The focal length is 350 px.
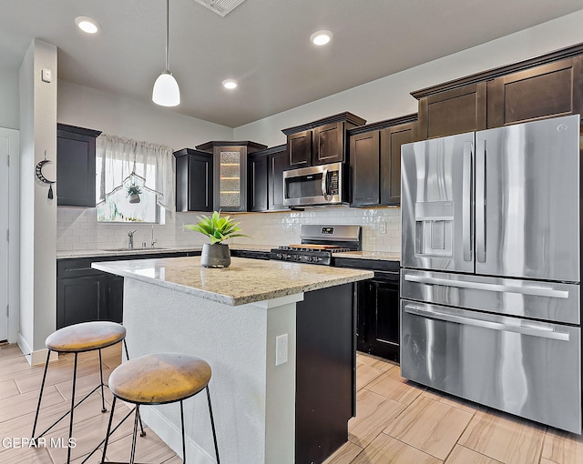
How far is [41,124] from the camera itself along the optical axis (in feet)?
10.1

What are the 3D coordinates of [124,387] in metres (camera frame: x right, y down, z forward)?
(-0.61, 0.57, 1.27)

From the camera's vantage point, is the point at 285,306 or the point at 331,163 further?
the point at 331,163

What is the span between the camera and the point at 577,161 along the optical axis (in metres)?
1.96

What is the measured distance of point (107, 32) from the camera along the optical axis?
2.91m

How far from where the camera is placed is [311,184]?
4.03 m

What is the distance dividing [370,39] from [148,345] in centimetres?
298

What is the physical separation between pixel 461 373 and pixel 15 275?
4233 mm

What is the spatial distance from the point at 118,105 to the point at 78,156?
997 millimetres

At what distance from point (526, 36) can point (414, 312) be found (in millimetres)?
2443

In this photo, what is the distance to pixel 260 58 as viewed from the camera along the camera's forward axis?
132 inches

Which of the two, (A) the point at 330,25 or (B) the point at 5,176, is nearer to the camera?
(A) the point at 330,25

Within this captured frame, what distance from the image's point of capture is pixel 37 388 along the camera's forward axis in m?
2.55

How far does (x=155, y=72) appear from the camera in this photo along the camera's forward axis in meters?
3.65

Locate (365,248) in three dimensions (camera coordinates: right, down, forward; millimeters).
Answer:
(852, 193, 3963)

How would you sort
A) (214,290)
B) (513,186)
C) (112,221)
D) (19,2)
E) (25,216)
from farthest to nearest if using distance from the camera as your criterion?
(112,221) → (25,216) → (19,2) → (513,186) → (214,290)

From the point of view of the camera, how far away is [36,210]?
305 cm

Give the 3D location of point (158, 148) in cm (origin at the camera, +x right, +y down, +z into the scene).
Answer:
(-182, -113, 470)

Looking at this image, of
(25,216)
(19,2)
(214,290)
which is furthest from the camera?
(25,216)

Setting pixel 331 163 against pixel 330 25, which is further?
pixel 331 163

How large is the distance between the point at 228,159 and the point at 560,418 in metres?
4.33

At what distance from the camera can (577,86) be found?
2123 millimetres

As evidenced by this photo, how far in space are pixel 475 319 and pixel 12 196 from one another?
14.3 ft
